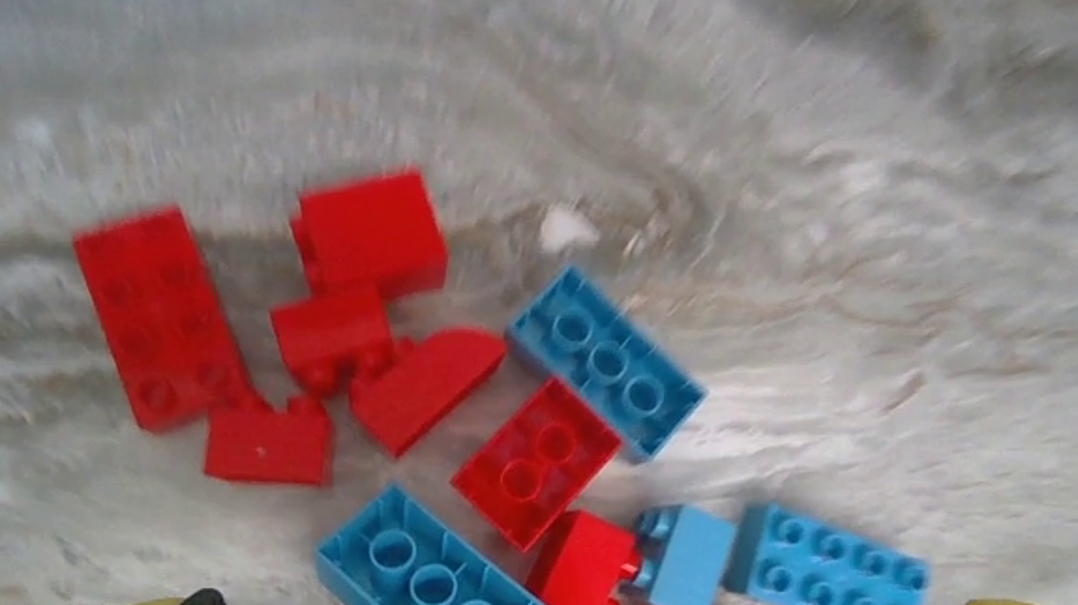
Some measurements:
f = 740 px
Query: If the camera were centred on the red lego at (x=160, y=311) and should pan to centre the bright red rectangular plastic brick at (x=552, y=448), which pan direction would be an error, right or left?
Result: left
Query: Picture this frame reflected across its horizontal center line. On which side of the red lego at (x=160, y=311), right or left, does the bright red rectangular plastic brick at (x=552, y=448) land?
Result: right
